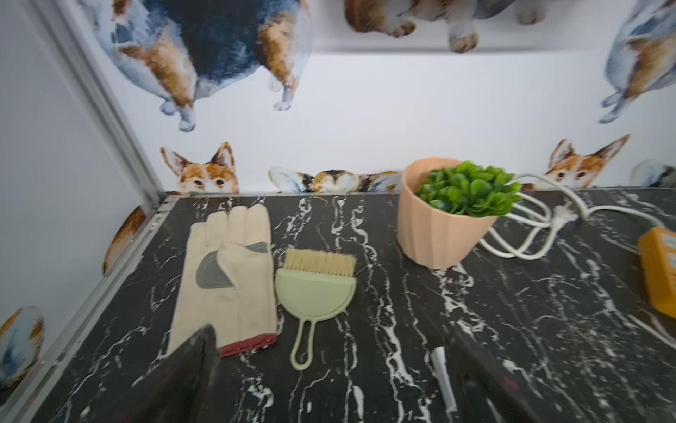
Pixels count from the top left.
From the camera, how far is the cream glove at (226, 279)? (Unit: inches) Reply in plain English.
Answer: The cream glove at (226, 279) is at a depth of 13.7 in.
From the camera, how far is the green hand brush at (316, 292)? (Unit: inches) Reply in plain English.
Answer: The green hand brush at (316, 292) is at a depth of 13.3 in.
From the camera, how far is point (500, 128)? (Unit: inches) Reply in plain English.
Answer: Point (500, 128) is at a depth of 18.6 in.
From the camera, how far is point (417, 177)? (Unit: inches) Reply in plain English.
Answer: Point (417, 177) is at a depth of 14.8 in.
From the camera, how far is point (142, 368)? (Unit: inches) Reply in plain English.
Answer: Point (142, 368) is at a depth of 10.9 in.
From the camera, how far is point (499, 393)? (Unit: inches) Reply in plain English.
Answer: Point (499, 393) is at a depth of 2.5 in.
